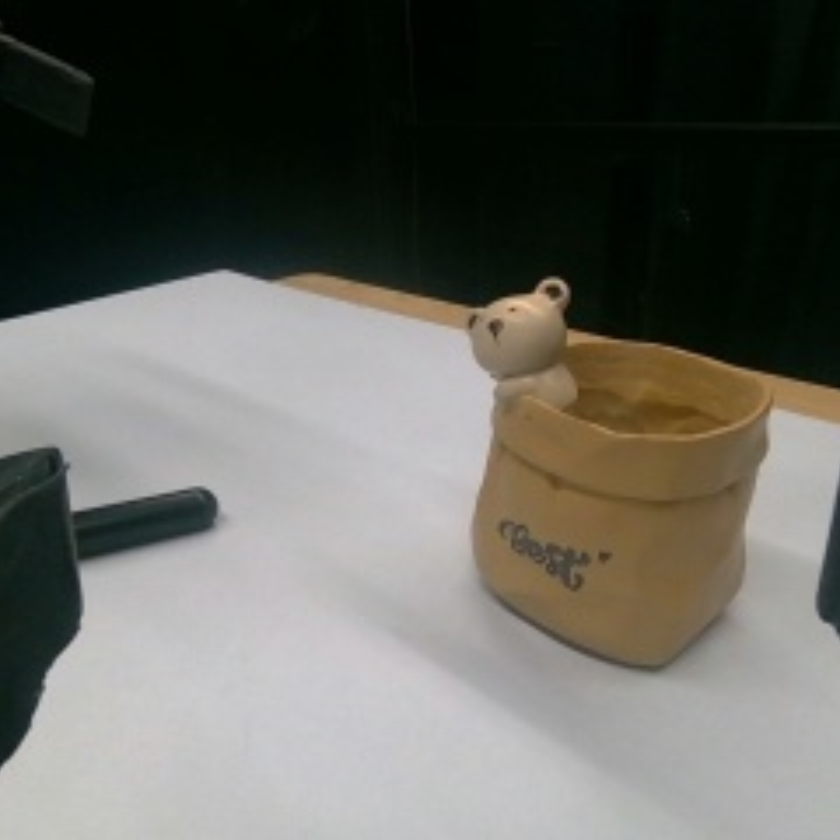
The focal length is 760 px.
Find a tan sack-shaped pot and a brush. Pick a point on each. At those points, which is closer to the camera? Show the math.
Tan sack-shaped pot: pixel (617, 484), depth ≈ 20.0 cm
Brush: pixel (134, 523), depth ≈ 29.5 cm
Compare the depths: 20.0 < 29.5
Answer: tan sack-shaped pot
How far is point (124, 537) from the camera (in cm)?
29.4
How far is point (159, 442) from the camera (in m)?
0.388
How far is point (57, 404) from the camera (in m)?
0.440
